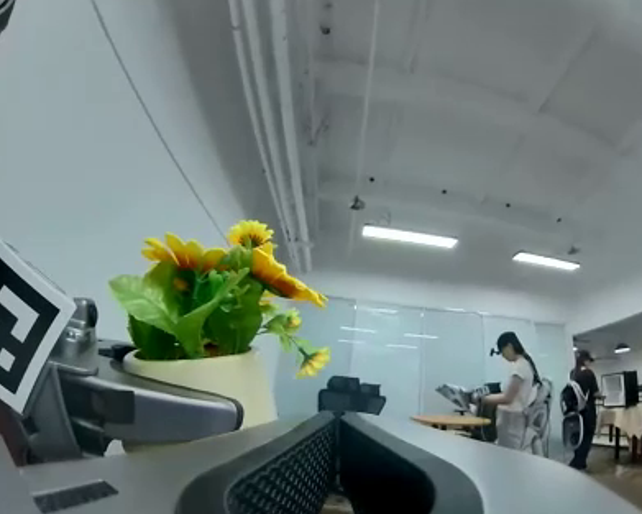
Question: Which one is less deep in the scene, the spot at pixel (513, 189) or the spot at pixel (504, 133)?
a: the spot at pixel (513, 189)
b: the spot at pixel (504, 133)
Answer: b

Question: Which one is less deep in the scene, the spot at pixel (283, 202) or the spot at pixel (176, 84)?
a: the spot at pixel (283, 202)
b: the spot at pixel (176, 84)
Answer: b

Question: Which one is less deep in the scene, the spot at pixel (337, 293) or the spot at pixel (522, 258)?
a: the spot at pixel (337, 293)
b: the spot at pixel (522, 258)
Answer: b

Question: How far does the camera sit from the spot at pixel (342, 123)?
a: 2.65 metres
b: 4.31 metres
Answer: a

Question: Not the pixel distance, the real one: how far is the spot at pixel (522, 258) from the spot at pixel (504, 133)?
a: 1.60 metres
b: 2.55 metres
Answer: a

